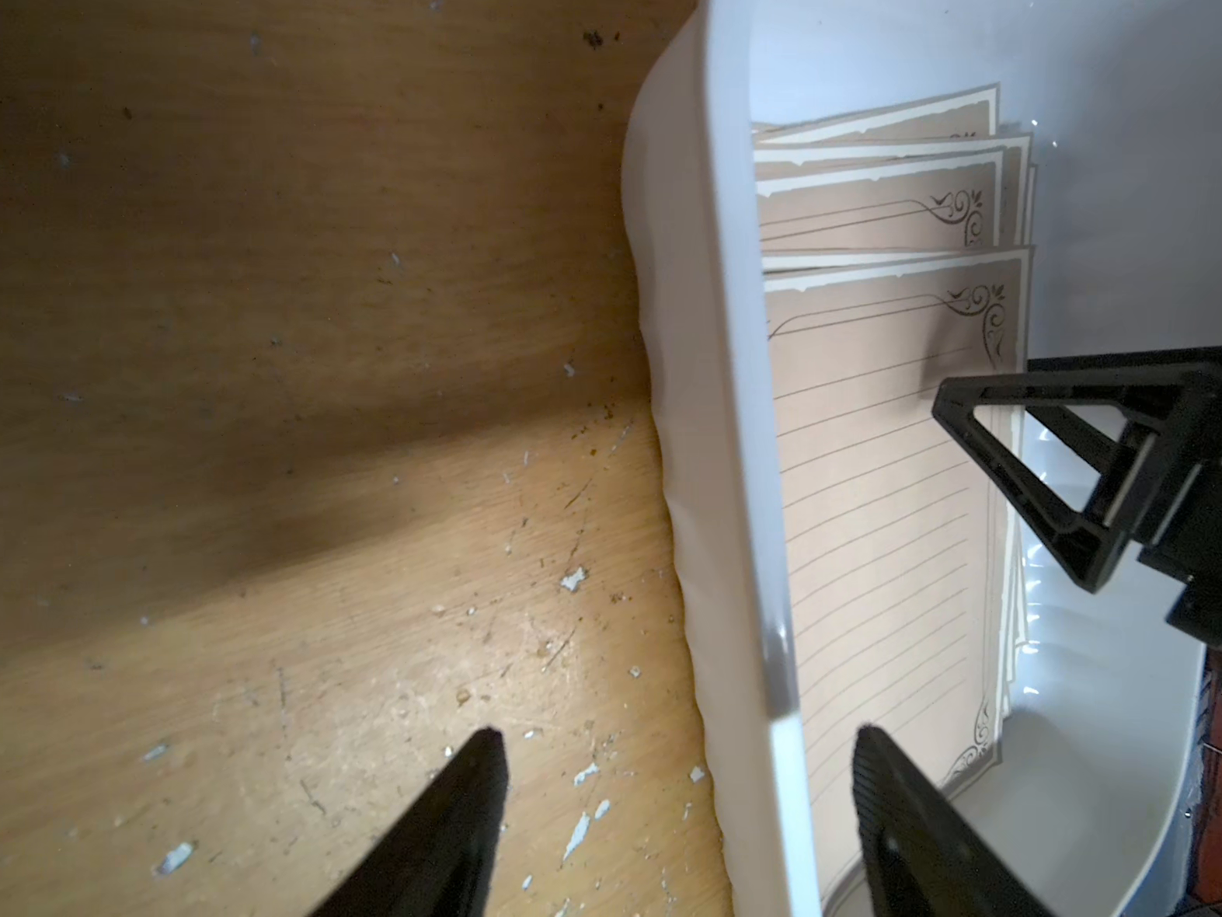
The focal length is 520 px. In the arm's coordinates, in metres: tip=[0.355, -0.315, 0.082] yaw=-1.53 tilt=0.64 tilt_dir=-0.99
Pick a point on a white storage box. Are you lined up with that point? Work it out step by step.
White storage box: pixel (1133, 73)
Going straight down, the gripper lands at: (546, 614)
Error right in the picture ≈ 0.196 m
Error up in the picture ≈ 0.157 m
Picture right, in the arm's axes = (cos(yaw), sin(yaw)) = (cos(-1.53), sin(-1.53)) = (0.041, -0.999)
Picture up, in the arm's axes = (-sin(yaw), cos(yaw)) = (0.999, 0.041)
Move = error right * picture right + error up * picture up = 0.196 * (0.041, -0.999) + 0.157 * (0.999, 0.041) = (0.165, -0.189) m
Target = tip + move = (0.355, -0.315) + (0.165, -0.189) = (0.520, -0.504) m
Distance to move = sqrt(0.165^2 + (-0.189)^2) = 0.251 m
Lined up (within 0.02 m)? 0.251 >= 0.02, so no
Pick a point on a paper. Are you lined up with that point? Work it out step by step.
Paper: pixel (895, 514)
Going straight down, the gripper lands at: (546, 614)
Error right in the picture ≈ 0.143 m
Error up in the picture ≈ 0.008 m
Picture right, in the arm's axes = (cos(yaw), sin(yaw)) = (cos(-1.53), sin(-1.53)) = (0.041, -0.999)
Picture up, in the arm's axes = (-sin(yaw), cos(yaw)) = (0.999, 0.041)
Move = error right * picture right + error up * picture up = 0.143 * (0.041, -0.999) + 0.008 * (0.999, 0.041) = (0.014, -0.143) m
Target = tip + move = (0.355, -0.315) + (0.014, -0.143) = (0.369, -0.458) m
Distance to move = sqrt(0.014^2 + (-0.143)^2) = 0.144 m
Lined up (within 0.02 m)? 0.144 >= 0.02, so no
